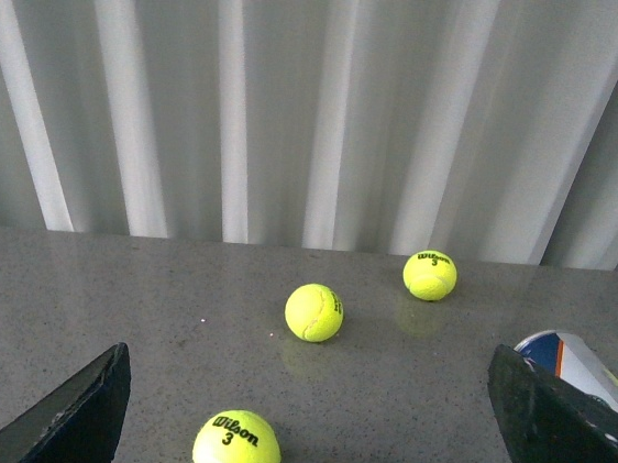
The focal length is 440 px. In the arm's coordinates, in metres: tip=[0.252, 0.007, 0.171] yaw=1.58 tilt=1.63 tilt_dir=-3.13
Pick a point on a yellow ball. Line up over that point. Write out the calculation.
Yellow ball: at (235, 448)
Spot straight below the gripper: below the image
Error right in the image ≈ -0.025 m
Error up in the image ≈ 0.148 m
Image right, in the arm's axes = (cos(yaw), sin(yaw)) = (cos(1.58), sin(1.58)) = (-0.009, 1.000)
Image up, in the arm's axes = (-sin(yaw), cos(yaw)) = (-1.000, -0.009)
Move = error right × image right + error up × image up = -0.025 × (-0.009, 1.000) + 0.148 × (-1.000, -0.009) = (-0.148, -0.026) m
New position = tip + move = (0.252, 0.007) + (-0.148, -0.026) = (0.104, -0.019) m
Distance to move = √((-0.148)² + (-0.026)²) = 0.150 m
Lined up before the move (within 0.02 m)? 0.150 ≥ 0.02, so no
